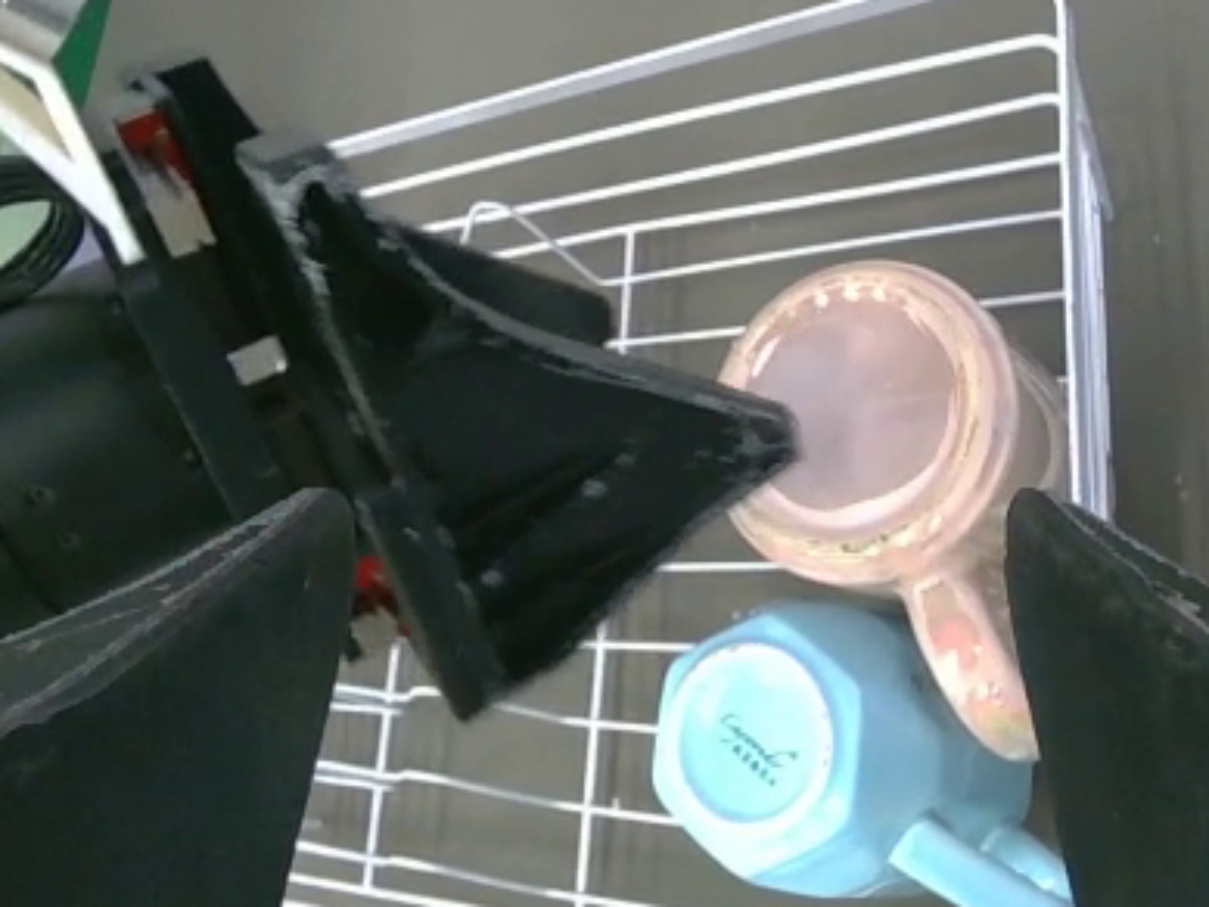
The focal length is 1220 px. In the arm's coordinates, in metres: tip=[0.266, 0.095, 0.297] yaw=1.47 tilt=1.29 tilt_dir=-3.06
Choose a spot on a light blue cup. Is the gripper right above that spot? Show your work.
Light blue cup: pixel (815, 759)
Where the gripper would land: (1174, 692)
Offset right in the image ≈ -0.058 m
Offset up in the image ≈ -0.022 m
Image right, in the arm's axes = (cos(yaw), sin(yaw)) = (cos(1.47), sin(1.47)) = (0.101, 0.995)
Image up, in the arm's axes = (-sin(yaw), cos(yaw)) = (-0.995, 0.101)
Move = offset right × image right + offset up × image up = -0.058 × (0.101, 0.995) + (-0.022) × (-0.995, 0.101) = (0.016, -0.060) m
Goal = tip + move = (0.266, 0.095) + (0.016, -0.060) = (0.282, 0.035) m
Length of the move = √(0.016² + (-0.060)²) = 0.062 m
Lined up (within 0.02 m)? 0.062 ≥ 0.02, so no
